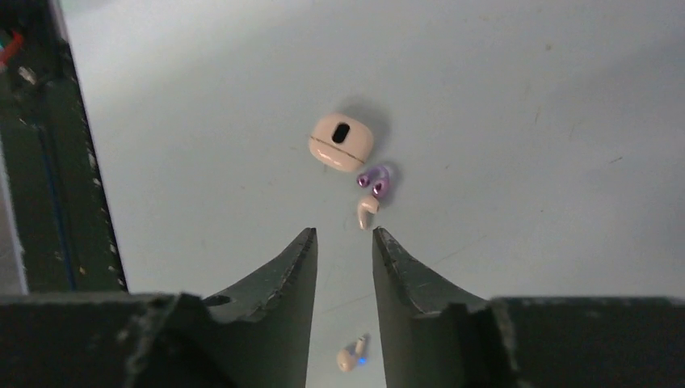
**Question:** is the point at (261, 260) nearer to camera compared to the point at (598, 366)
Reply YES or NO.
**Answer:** NO

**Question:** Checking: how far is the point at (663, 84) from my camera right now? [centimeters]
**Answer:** 26cm

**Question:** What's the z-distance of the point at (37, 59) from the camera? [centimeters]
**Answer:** 40cm

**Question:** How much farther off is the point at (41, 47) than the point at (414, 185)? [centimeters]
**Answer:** 10cm

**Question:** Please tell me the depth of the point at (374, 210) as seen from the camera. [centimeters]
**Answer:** 30cm

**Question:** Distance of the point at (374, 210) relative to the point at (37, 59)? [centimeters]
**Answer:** 43cm

